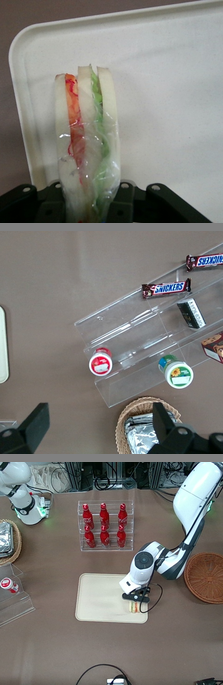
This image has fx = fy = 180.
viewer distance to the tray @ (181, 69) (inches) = 8
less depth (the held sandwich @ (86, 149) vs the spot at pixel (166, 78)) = held sandwich @ (86, 149)
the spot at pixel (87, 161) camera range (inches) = 4
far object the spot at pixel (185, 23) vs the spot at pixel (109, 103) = spot at pixel (185, 23)
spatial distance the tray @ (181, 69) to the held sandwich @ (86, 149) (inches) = 6
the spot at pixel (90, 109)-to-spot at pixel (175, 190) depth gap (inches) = 3
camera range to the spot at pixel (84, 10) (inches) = 7
